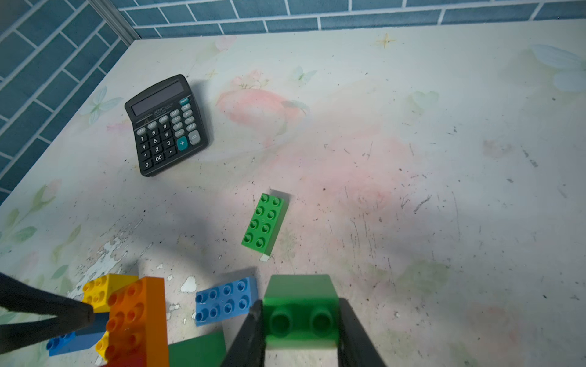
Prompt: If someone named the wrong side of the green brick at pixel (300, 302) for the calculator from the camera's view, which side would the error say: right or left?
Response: Right

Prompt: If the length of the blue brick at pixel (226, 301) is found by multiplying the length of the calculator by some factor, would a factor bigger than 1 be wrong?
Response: Yes

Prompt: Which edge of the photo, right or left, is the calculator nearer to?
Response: Left

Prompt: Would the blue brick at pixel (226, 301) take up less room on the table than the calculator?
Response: Yes

